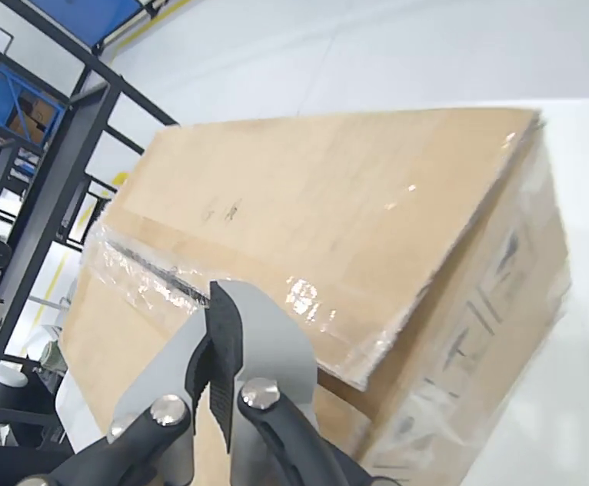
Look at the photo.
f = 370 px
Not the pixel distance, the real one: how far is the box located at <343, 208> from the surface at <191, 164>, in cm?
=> 14.9 cm
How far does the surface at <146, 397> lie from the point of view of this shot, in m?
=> 0.079 m
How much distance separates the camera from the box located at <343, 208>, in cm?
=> 17.4 cm
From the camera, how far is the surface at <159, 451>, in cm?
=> 6.4 cm
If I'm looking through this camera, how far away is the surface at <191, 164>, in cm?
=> 27.8 cm
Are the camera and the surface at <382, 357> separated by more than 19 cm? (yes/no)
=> no
